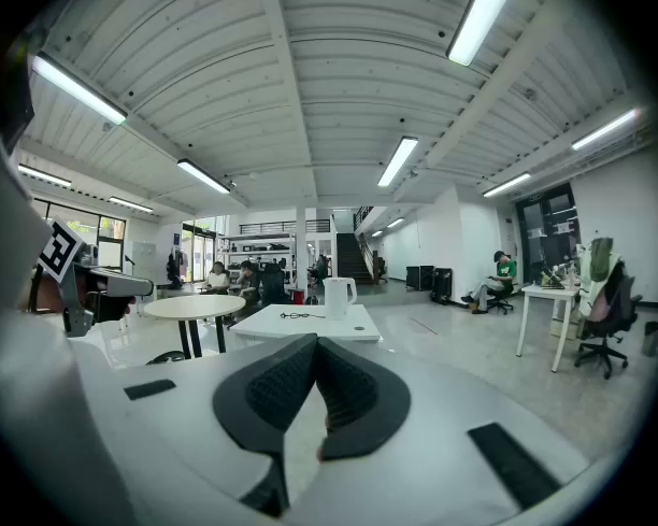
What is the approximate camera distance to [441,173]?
89.90 inches

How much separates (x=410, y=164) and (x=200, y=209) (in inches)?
186.34

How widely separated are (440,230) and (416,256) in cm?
115.2

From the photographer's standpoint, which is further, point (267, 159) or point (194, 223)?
point (194, 223)

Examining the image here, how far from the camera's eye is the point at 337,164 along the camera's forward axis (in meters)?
2.206

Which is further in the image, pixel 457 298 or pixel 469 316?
pixel 457 298

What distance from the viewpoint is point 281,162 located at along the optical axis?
6.993ft

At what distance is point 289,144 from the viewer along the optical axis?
1.757 meters

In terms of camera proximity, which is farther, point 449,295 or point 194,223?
point 194,223

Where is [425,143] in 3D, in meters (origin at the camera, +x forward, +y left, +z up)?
(1.663, -1.279, 1.565)

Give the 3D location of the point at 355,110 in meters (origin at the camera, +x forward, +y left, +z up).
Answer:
(1.262, -0.276, 1.545)

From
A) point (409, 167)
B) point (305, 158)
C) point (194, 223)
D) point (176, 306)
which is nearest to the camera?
point (176, 306)

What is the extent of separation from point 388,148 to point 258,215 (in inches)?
156.13

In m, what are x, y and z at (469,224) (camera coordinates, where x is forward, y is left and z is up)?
(2.603, -2.796, 0.755)

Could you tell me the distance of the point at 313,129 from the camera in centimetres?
153.0

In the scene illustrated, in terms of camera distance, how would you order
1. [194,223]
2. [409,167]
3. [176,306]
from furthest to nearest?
[194,223], [409,167], [176,306]

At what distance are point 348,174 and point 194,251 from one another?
17.101 feet

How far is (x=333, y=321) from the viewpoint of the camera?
86.8 cm

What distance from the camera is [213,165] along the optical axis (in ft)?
6.233

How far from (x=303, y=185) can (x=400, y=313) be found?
3048 mm

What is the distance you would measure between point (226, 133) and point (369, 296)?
375.2cm

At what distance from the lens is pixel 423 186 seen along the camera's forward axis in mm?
2868

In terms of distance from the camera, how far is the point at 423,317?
2.496m
